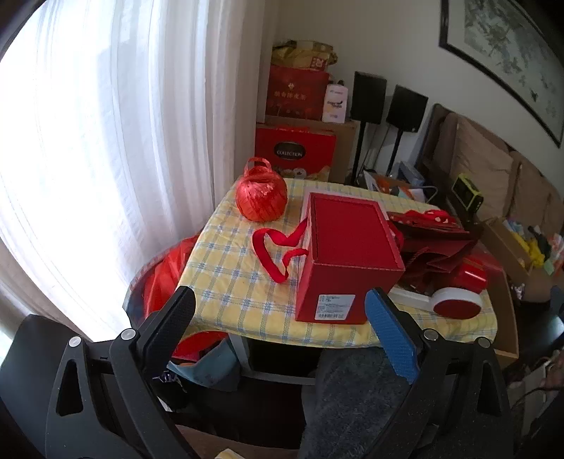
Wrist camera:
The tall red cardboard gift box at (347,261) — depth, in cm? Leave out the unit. 19.5
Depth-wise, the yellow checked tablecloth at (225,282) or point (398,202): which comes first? yellow checked tablecloth at (225,282)
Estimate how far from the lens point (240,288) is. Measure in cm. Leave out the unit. 29.7
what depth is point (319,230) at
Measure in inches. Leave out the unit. 8.9
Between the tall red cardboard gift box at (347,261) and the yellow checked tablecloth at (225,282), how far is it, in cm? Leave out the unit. 18.5
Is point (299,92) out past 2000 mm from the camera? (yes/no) No.
